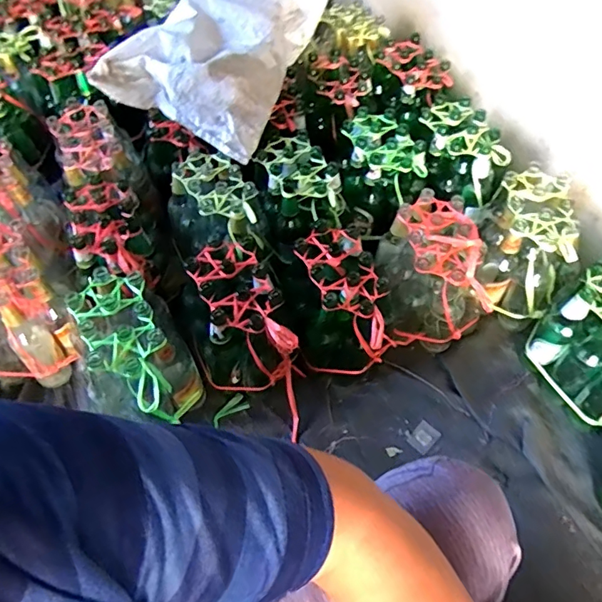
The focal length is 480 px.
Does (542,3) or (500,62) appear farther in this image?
(500,62)

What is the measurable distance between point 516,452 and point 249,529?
0.828 m

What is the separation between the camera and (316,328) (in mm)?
917

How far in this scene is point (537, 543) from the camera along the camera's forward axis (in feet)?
2.868

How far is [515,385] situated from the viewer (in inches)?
40.31

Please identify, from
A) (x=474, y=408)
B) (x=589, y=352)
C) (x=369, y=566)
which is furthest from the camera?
(x=474, y=408)

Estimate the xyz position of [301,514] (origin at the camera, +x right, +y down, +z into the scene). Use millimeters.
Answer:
(1, 128, 289)

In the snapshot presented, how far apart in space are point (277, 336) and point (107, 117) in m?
0.720

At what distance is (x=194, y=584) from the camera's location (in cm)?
23.8

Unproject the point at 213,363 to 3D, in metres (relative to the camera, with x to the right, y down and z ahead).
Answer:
(-0.179, 0.128, 0.981)

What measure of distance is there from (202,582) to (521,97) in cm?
126.7

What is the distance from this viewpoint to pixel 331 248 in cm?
94.8

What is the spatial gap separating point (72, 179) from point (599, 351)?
1144mm

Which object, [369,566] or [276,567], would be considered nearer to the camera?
[276,567]

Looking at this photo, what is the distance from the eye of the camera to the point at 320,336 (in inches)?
36.50

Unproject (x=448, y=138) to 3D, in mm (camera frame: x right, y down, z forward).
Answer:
(352, -387, 1148)

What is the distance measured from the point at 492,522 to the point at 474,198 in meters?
0.902

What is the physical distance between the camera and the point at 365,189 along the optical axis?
112.1 cm

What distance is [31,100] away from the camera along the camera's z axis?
4.500 ft

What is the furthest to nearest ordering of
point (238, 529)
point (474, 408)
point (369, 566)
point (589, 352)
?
point (474, 408) > point (589, 352) > point (369, 566) > point (238, 529)

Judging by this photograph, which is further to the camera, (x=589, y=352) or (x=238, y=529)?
(x=589, y=352)

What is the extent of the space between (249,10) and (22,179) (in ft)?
2.168

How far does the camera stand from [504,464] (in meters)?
0.933
